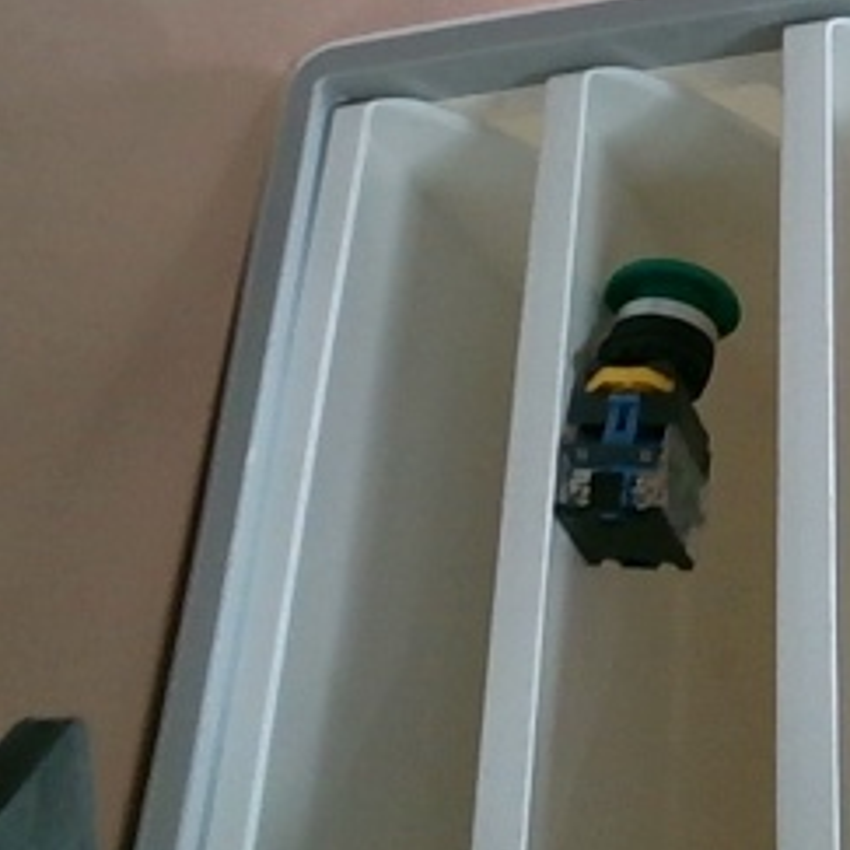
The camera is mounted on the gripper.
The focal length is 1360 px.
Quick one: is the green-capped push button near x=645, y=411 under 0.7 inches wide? no
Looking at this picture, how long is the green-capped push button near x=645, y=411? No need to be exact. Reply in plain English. The physical length of the green-capped push button near x=645, y=411 comes to roughly 3 inches.
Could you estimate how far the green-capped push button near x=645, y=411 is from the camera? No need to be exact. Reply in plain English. The distance from the camera to the green-capped push button near x=645, y=411 is 13 inches.
